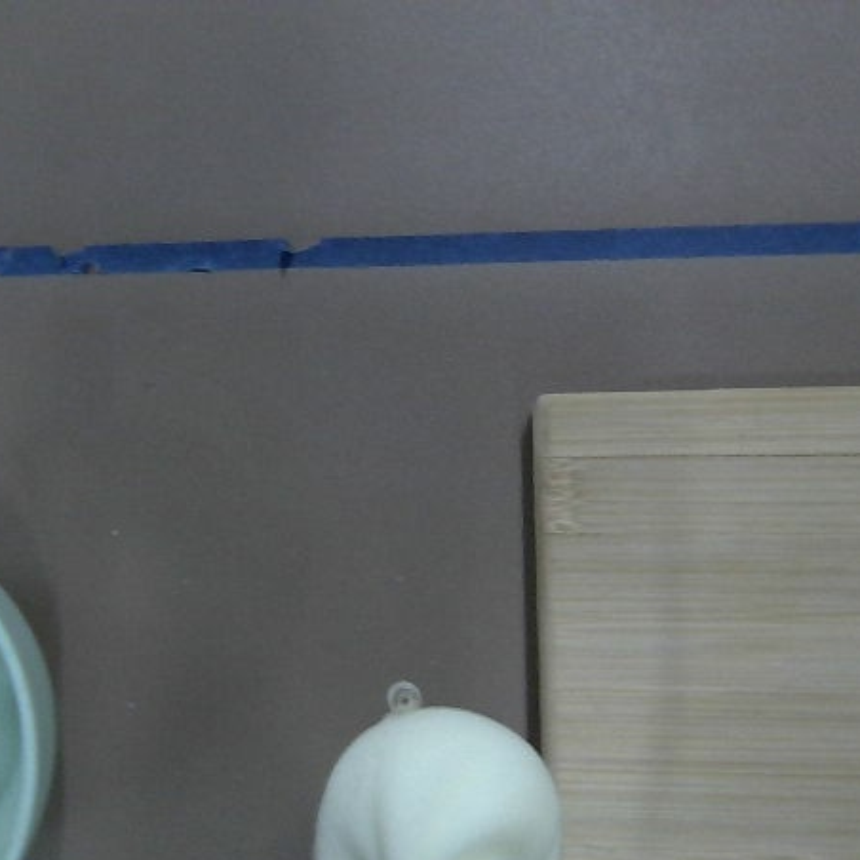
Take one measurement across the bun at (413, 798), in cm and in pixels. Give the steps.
True size ≈ 4.5 cm
Edges: (322, 798), (558, 798)
Apparent size = 558 - 322 = 236 px
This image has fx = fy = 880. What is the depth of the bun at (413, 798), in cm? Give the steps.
Depth = focal length × true size / apparent size = 880 × 4.5 / 236 = 16.8 cm
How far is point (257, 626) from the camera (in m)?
0.289
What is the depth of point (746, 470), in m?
0.265
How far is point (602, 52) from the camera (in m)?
0.287
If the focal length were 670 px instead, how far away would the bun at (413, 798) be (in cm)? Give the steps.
Depth = focal length × true size / apparent size = 670 × 4.5 / 236 = 12.8 cm
